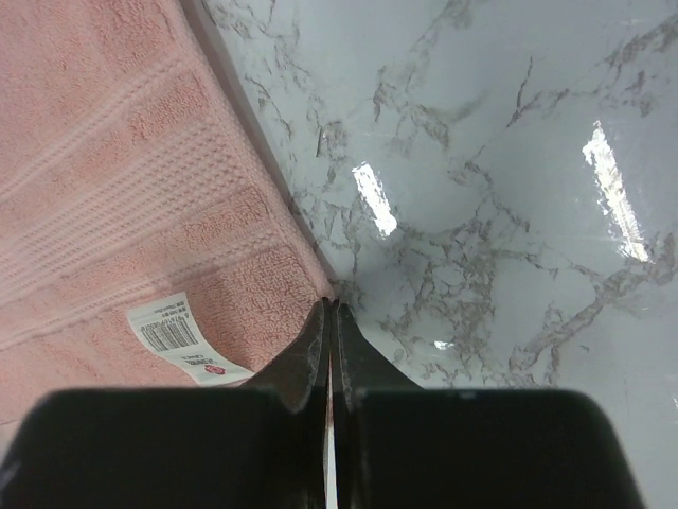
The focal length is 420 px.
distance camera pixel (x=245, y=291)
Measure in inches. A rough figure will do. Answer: 6 in
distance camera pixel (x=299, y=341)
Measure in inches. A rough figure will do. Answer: 4 in
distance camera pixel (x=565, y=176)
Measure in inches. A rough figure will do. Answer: 4 in
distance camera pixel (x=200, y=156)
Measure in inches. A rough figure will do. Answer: 6 in
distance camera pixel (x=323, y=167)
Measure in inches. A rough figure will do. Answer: 5 in
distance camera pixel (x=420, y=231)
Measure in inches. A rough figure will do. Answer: 5 in
